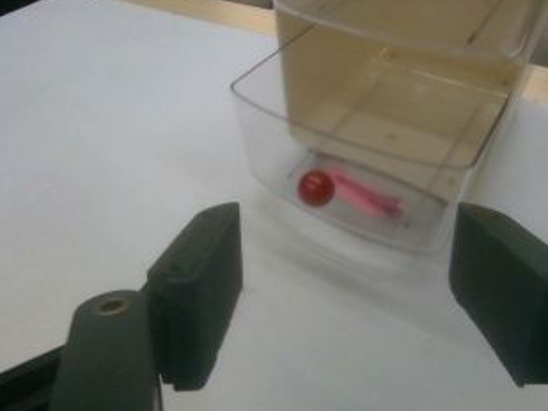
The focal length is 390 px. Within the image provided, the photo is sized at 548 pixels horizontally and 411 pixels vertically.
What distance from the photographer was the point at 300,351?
0.619 feet

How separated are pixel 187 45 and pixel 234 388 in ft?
1.12

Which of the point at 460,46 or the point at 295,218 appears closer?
the point at 460,46

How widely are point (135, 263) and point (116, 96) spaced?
0.19 meters

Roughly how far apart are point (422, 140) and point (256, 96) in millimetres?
113

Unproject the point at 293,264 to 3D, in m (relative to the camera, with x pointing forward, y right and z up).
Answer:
(0.220, 0.012, -0.034)

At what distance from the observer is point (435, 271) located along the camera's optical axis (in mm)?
206

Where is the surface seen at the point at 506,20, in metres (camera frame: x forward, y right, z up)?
(0.167, 0.107, 0.086)

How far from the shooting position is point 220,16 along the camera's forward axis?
0.46m

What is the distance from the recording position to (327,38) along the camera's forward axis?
25.1cm

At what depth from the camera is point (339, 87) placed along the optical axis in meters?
0.29

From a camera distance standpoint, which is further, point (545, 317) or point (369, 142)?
point (369, 142)

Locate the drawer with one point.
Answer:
(373, 160)

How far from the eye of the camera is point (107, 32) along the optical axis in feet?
1.44

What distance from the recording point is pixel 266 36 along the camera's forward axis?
1.317ft

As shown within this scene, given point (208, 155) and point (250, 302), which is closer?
point (250, 302)

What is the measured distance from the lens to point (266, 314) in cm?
20.3

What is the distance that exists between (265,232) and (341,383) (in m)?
0.10
